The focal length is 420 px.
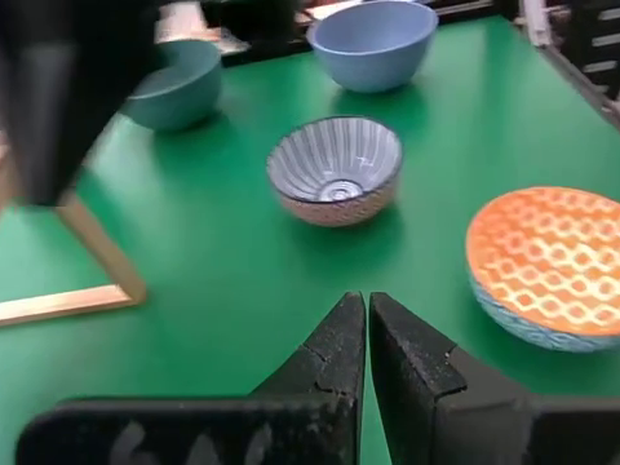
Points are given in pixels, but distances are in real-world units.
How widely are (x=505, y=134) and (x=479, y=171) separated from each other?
0.066 m

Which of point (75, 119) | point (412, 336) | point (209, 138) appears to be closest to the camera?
point (412, 336)

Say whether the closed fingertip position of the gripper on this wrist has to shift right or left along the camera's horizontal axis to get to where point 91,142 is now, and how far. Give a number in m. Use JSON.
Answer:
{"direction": "left", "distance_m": 0.100}

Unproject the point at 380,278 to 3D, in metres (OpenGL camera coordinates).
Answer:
(0.058, -0.037, -0.340)

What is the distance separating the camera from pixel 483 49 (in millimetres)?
555

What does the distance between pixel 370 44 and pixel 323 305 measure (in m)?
0.390

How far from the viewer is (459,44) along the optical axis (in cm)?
57.5

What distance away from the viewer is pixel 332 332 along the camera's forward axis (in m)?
0.080

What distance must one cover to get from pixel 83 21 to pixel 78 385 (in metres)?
0.282

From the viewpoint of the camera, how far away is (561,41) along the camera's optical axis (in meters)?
0.643

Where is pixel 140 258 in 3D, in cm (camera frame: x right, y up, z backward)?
(-16.1, -2.5, -40.5)

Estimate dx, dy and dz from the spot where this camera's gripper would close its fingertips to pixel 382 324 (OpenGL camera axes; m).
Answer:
(0.000, 0.001, 0.024)

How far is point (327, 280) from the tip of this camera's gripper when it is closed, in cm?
23.9

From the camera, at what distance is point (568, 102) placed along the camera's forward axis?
1.471ft

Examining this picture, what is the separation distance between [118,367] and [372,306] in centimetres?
29.8

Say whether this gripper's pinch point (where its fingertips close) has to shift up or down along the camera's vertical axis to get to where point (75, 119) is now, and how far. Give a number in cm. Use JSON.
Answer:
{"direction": "up", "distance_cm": 6.2}

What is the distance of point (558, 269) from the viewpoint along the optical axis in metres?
0.302

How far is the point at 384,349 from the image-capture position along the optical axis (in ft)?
0.272

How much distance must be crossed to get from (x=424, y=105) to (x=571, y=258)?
10.35 inches

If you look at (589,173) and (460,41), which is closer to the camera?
(589,173)

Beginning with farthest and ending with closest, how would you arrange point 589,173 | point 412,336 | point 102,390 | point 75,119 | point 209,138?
1. point 209,138
2. point 589,173
3. point 102,390
4. point 75,119
5. point 412,336

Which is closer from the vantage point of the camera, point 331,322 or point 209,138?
point 331,322

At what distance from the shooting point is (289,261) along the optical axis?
0.369m

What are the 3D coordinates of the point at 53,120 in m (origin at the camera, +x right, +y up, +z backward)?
(-0.091, 0.040, -0.152)

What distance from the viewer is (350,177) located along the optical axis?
0.405 m

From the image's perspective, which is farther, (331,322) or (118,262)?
(118,262)

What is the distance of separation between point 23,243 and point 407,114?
44.3 centimetres
